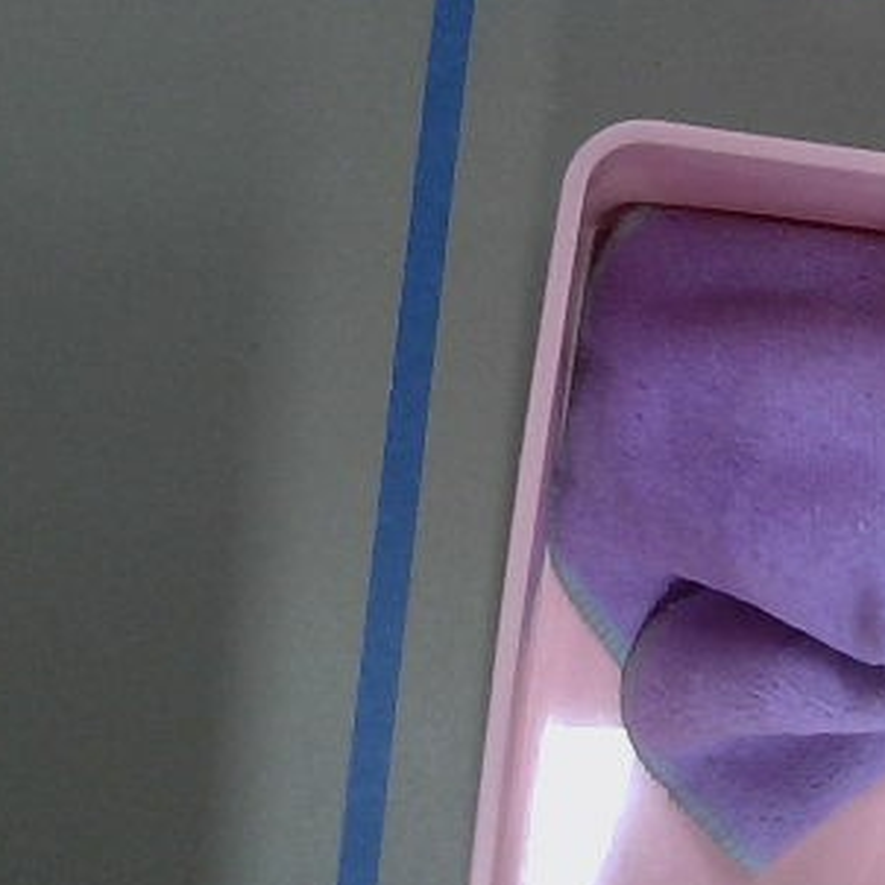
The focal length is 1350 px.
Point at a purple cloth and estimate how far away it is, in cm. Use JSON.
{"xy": [804, 514], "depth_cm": 26.4}
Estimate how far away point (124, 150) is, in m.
0.341
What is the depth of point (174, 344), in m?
0.342
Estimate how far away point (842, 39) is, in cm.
35.7
